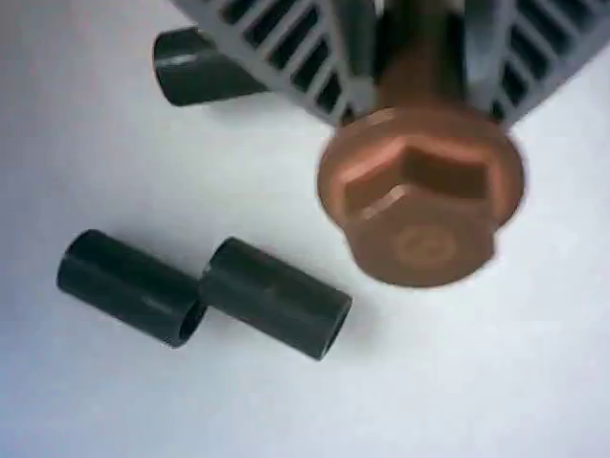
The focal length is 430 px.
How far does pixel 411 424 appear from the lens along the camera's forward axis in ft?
0.692

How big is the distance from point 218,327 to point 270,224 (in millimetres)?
58

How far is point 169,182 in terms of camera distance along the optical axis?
0.735 feet

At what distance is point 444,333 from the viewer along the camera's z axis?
224 mm

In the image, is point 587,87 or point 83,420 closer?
point 83,420

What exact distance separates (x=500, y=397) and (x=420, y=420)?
0.143 feet

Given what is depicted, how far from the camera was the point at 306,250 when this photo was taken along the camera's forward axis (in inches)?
8.88

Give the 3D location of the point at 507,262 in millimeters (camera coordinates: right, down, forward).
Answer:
(111, 18, 238)

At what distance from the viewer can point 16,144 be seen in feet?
0.717

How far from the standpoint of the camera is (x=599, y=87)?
270 mm

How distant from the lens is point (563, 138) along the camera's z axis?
25.9cm

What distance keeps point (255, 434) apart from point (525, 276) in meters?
0.163

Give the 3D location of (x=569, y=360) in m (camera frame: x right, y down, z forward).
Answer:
(0.139, 0.069, 0.229)

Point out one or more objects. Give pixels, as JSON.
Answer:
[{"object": "bolt", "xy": [420, 199]}]

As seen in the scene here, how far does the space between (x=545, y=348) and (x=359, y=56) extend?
8.49 inches

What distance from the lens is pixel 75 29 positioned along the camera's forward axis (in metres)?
0.234
